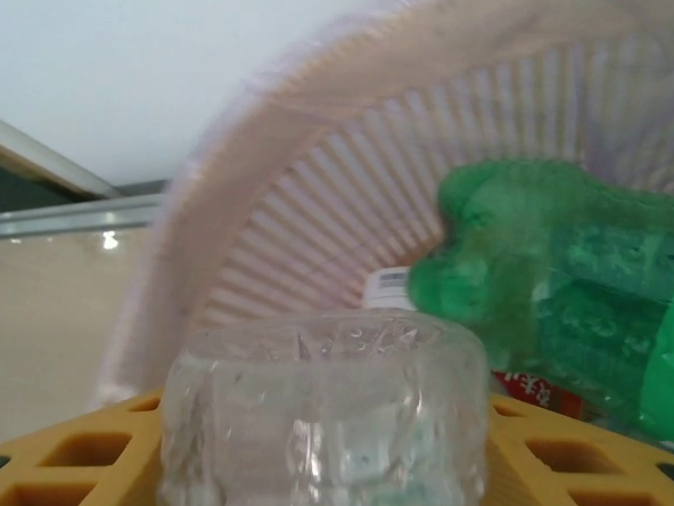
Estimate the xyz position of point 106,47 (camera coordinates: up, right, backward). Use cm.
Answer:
(19.3, -21.7, -41.1)

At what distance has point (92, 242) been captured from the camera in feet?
1.940

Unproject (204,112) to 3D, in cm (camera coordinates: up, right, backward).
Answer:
(15.6, -14.8, -49.2)

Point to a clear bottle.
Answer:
[326, 410]

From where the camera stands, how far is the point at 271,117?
0.377 feet

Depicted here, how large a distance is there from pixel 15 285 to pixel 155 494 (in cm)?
70.5

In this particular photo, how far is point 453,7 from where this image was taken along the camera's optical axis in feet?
0.330

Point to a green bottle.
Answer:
(559, 284)

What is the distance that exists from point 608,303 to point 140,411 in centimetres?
11.3

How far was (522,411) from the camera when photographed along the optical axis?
8.1cm

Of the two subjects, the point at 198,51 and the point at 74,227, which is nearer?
the point at 198,51

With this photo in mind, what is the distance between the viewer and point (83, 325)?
0.543 metres

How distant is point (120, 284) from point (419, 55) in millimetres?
526

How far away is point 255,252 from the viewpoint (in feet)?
0.453

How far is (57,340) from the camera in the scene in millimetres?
551

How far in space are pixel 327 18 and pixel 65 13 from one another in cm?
22.9

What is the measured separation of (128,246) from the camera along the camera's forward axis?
56.2cm

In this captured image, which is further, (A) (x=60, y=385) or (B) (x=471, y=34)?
(A) (x=60, y=385)

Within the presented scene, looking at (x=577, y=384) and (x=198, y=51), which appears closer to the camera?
(x=577, y=384)
